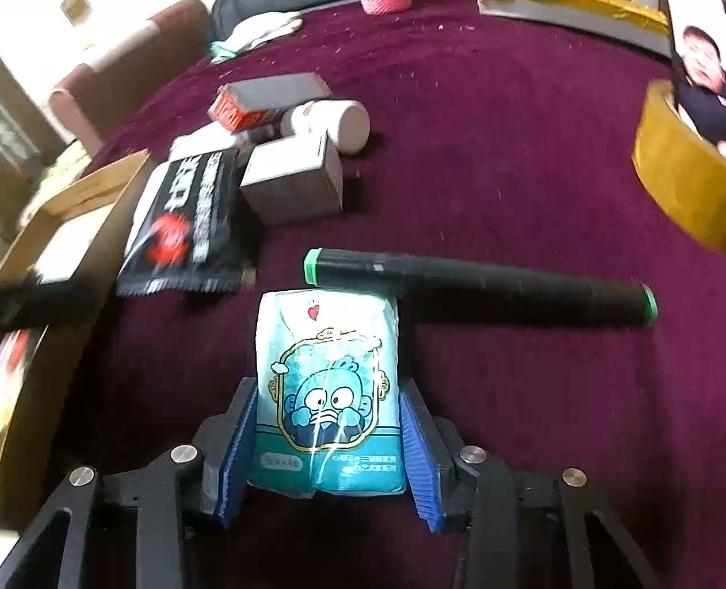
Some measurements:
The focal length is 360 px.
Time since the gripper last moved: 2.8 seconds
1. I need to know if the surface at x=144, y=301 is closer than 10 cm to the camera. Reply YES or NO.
NO
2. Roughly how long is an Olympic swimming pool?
50 metres
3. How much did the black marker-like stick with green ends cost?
I can't tell from the photo how much it cost.
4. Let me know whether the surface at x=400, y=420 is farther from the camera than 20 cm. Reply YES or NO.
NO
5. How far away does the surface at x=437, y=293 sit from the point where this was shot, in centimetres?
12.7 cm
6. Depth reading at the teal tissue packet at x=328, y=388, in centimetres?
11.1 cm
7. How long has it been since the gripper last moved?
It has been 2.8 seconds since the gripper last moved.
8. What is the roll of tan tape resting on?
The roll of tape is resting on the dark maroon cloth.
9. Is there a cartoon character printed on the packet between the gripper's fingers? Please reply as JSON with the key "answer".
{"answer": "yes"}
